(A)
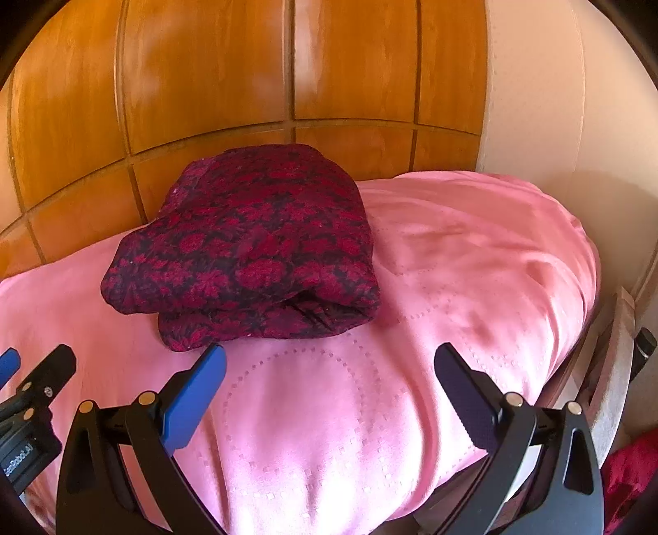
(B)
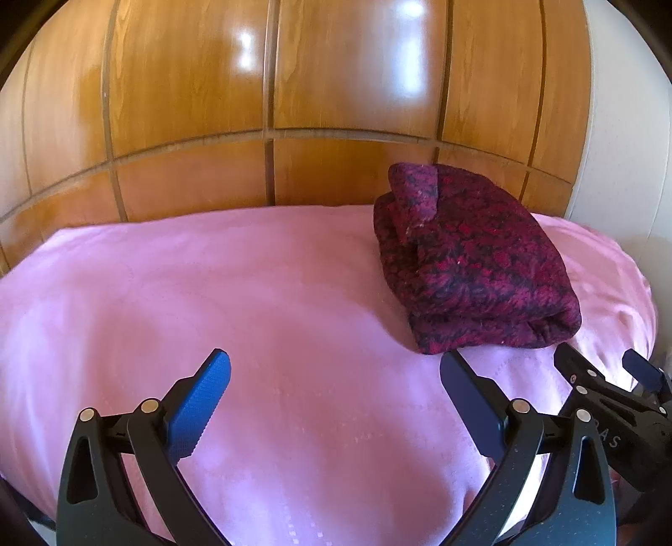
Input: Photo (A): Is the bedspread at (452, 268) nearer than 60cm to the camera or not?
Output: Yep
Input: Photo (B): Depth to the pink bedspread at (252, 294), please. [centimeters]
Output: Roughly 28.7cm
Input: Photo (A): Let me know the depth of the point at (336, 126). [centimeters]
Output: Roughly 51.1cm
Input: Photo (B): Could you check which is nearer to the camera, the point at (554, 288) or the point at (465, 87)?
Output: The point at (554, 288)
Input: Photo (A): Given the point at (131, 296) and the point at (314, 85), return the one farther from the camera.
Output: The point at (314, 85)
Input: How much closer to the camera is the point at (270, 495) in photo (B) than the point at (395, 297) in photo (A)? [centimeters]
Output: 10.5cm
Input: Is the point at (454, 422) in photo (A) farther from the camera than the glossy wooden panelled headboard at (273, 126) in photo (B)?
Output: Nope
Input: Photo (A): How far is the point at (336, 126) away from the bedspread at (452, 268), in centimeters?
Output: Roughly 42.7cm
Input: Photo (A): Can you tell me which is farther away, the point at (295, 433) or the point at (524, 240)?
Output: The point at (524, 240)
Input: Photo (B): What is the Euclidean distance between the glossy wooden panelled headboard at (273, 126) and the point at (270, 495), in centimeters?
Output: Roughly 50.3cm
